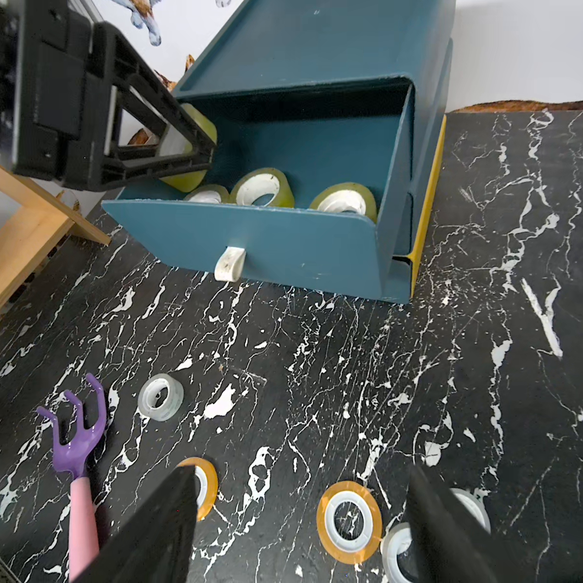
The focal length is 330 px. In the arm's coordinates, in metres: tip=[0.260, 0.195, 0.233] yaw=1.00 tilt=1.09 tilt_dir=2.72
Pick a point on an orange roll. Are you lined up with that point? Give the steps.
Orange roll: pixel (349, 521)
Spot straight below the gripper: (377, 518)
Gap right in the picture ≈ -0.024 m
Gap up in the picture ≈ -0.002 m
Picture right, in the arm's axes = (cos(yaw), sin(yaw)) = (cos(1.00), sin(1.00)) = (0.540, 0.841)
Picture up, in the arm's axes = (-sin(yaw), cos(yaw)) = (-0.841, 0.540)
Move = gap right × picture right + gap up × picture up = -0.024 × (0.540, 0.841) + (-0.002) × (-0.841, 0.540) = (-0.011, -0.021) m
New position = tip + move = (0.260, 0.195) + (-0.011, -0.021) = (0.249, 0.174) m
Length of the move = √((-0.011)² + (-0.021)²) = 0.024 m
Lined up (within 0.02 m)? 0.024 ≥ 0.02, so no
